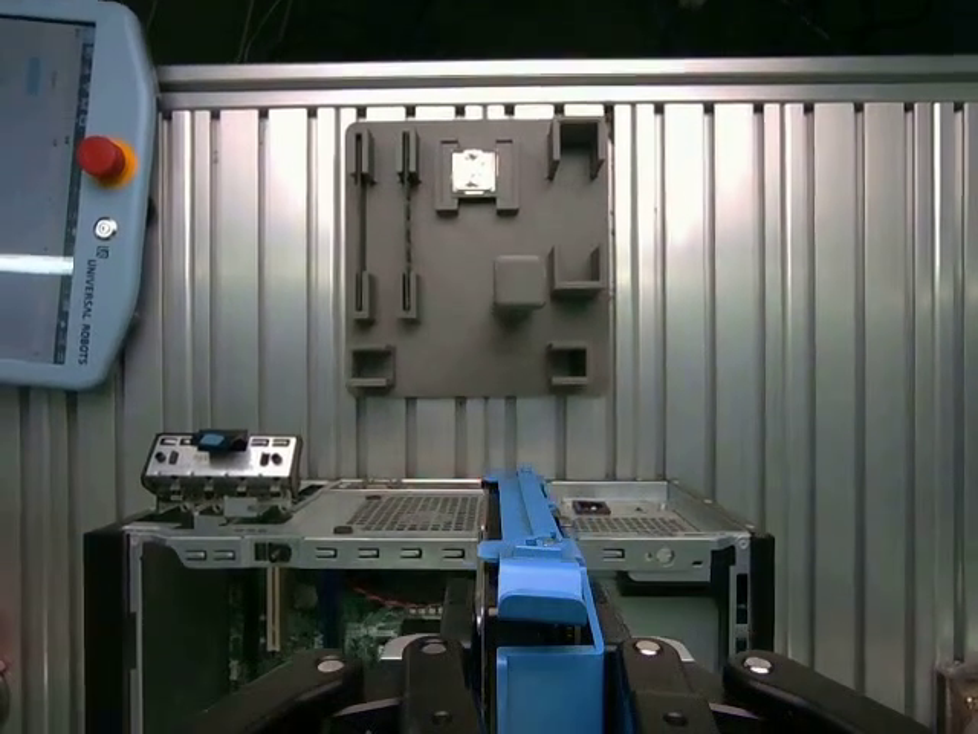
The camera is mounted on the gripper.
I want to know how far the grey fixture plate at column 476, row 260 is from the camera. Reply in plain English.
About 47.4cm.
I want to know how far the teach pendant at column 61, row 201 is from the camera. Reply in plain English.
About 45.5cm.
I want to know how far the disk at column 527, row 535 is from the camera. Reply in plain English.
About 15.7cm.
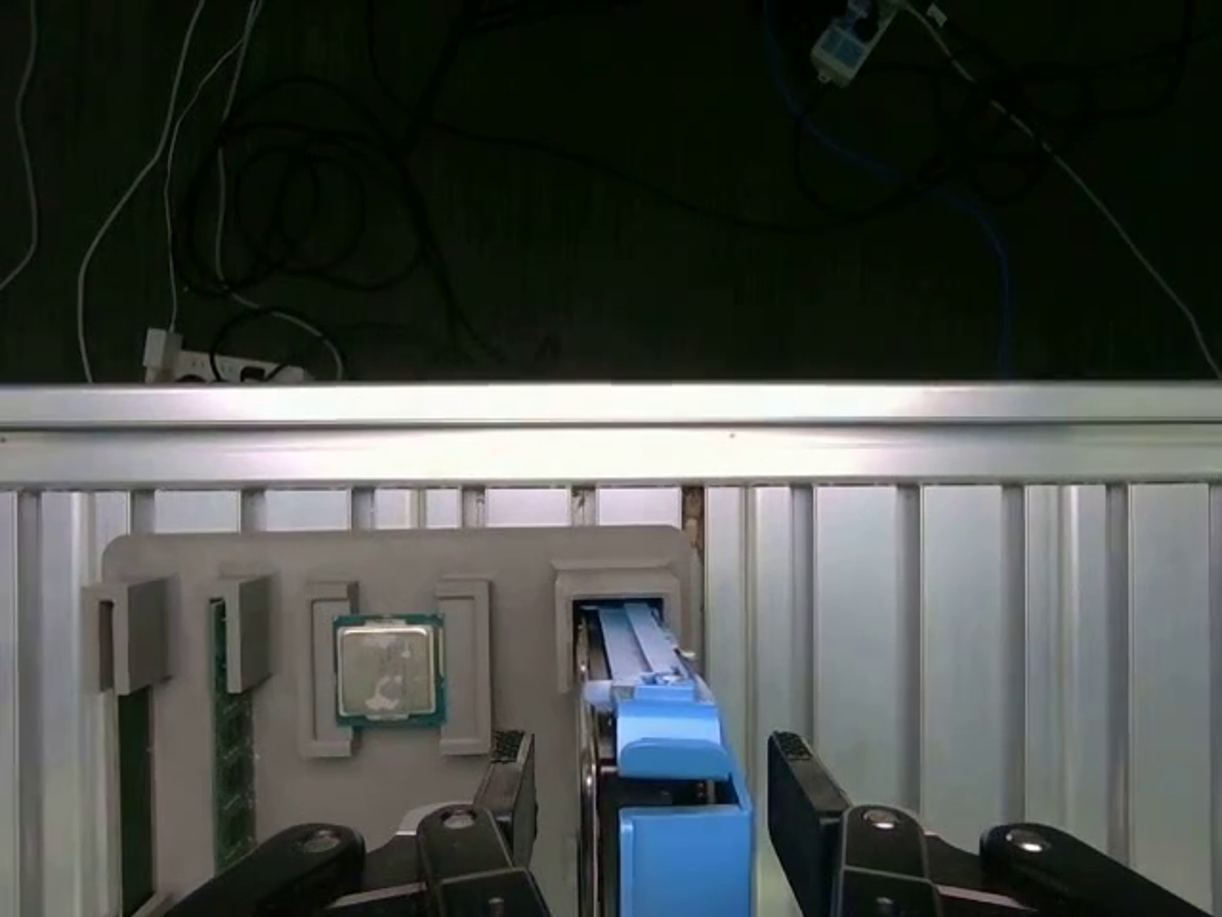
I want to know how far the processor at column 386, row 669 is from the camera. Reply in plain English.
About 25.3cm.
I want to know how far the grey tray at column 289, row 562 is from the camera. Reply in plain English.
About 26.3cm.
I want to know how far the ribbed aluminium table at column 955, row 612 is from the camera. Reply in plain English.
About 27.9cm.
